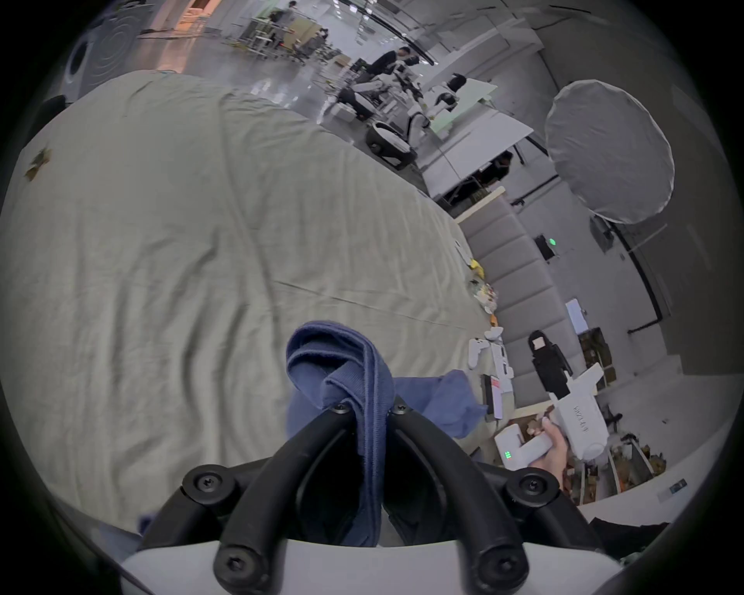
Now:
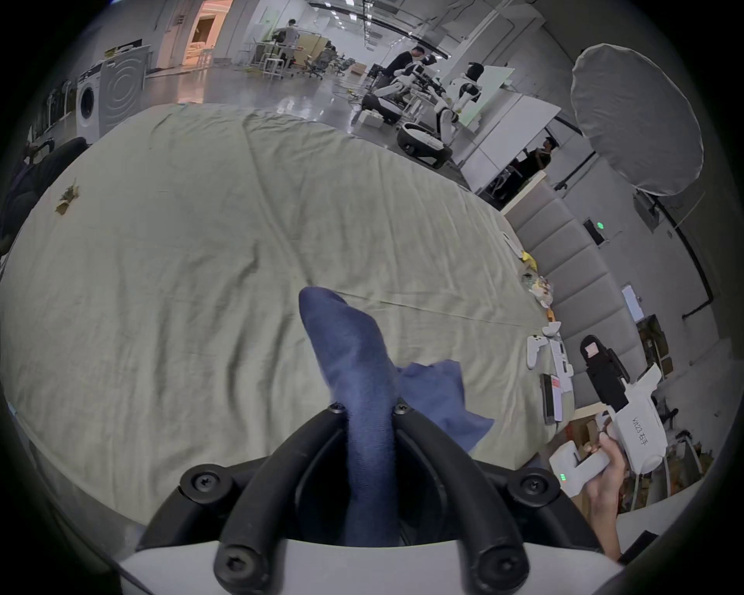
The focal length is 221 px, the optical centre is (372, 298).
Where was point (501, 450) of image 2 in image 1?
hidden
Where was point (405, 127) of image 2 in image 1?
[375, 125]
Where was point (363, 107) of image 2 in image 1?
[338, 100]
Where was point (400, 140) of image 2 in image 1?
[368, 138]
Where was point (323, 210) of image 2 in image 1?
[285, 202]
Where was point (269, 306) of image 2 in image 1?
[225, 295]
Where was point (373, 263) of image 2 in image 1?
[327, 259]
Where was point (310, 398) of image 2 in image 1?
[261, 388]
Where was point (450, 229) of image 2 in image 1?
[404, 233]
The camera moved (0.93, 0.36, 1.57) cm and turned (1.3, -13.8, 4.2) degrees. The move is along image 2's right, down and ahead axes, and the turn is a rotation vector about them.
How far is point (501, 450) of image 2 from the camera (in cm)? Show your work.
Same point in image 1: hidden, so can't triangulate
Estimated depth ≈ 33.6 cm
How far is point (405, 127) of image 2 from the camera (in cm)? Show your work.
Same point in image 1: (375, 125)
Lens distortion: too large to triangulate
Estimated depth ≈ 231.9 cm
